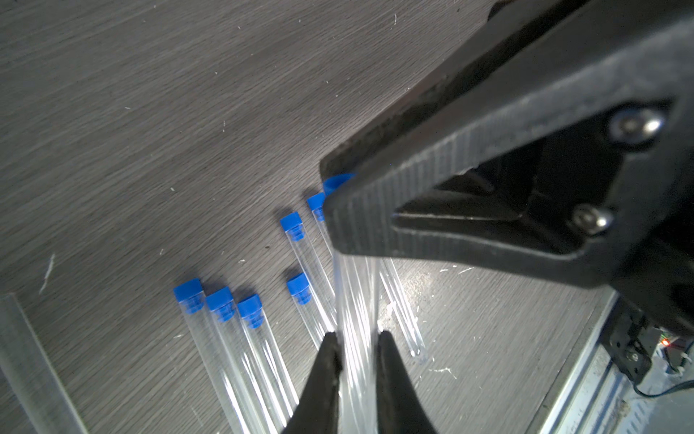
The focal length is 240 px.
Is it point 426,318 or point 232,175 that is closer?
point 232,175

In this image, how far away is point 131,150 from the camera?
17.4 centimetres

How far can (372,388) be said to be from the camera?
8.1cm

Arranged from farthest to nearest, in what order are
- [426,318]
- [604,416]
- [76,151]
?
[604,416] → [426,318] → [76,151]

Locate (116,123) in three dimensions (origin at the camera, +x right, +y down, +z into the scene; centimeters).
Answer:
(-16.8, -5.9, 17.4)

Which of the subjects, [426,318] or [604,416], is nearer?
[426,318]

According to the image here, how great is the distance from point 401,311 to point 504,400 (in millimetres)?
148

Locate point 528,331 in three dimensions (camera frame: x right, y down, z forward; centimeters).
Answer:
(19.7, 12.4, 26.7)

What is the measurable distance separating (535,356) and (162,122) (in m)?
0.414

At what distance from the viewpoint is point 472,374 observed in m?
0.239

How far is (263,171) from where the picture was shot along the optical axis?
0.655ft

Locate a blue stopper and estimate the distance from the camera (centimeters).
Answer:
(220, 303), 17.2 centimeters

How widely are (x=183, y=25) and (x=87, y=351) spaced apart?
9.05 inches

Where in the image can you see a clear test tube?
(357,300)

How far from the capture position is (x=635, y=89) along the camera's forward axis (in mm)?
44

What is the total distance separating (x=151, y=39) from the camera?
0.187 meters

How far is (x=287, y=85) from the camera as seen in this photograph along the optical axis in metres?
0.214

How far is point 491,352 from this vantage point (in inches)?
9.81

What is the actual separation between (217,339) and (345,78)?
0.233 meters
